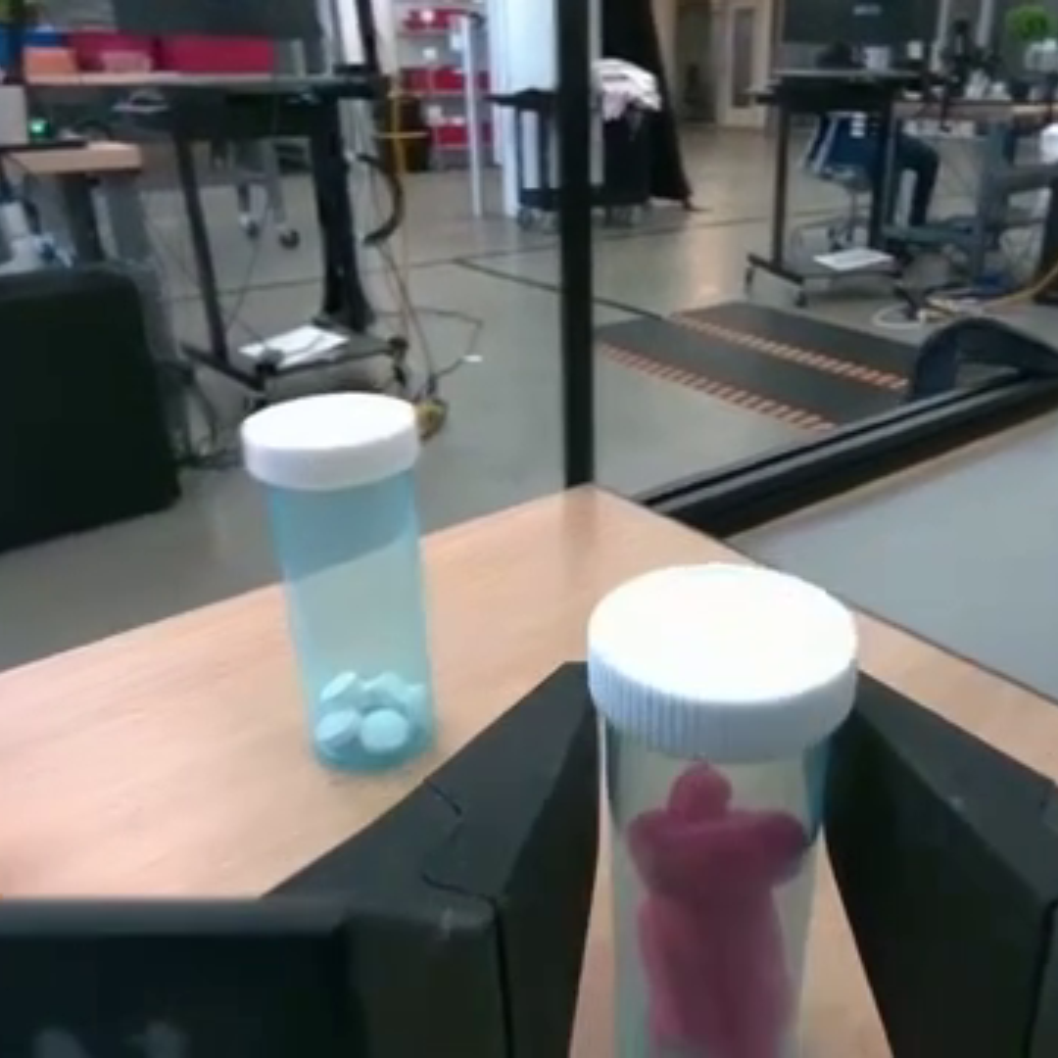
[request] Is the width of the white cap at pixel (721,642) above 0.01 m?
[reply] Yes
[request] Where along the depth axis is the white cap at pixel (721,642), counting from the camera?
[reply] Roughly 3.8 in from the viewpoint.
